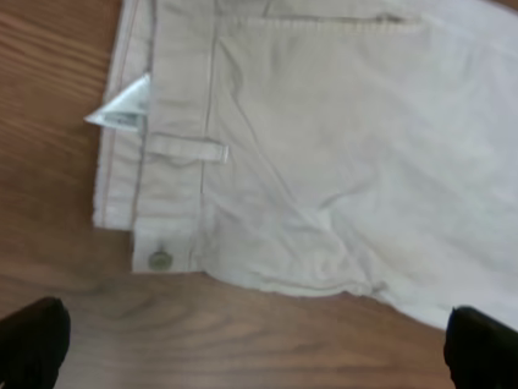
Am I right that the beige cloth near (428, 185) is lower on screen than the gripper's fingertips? No.
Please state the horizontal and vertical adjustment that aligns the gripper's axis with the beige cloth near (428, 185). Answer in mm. To line the gripper up with the beige cloth near (428, 185) in its own frame, it should move 147 mm to the right and 84 mm down.
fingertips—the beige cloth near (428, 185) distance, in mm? Distance from the claw tips to the beige cloth near (428, 185) is estimated at 292 mm.
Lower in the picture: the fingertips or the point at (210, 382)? The point at (210, 382) is lower in the picture.
